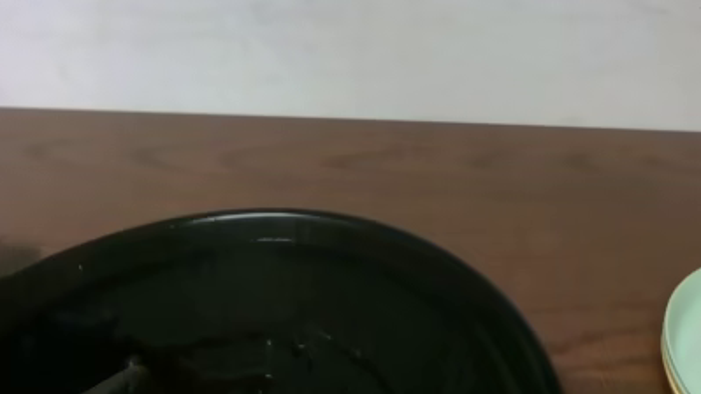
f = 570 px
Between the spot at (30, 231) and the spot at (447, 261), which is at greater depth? The spot at (30, 231).
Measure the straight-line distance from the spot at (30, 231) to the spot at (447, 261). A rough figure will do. 315 millimetres.
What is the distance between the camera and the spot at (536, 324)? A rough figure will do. 339 millimetres.
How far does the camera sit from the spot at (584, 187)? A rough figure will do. 479 millimetres.
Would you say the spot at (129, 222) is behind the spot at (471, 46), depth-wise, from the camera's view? No.
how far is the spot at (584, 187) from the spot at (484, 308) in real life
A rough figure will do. 204 millimetres.
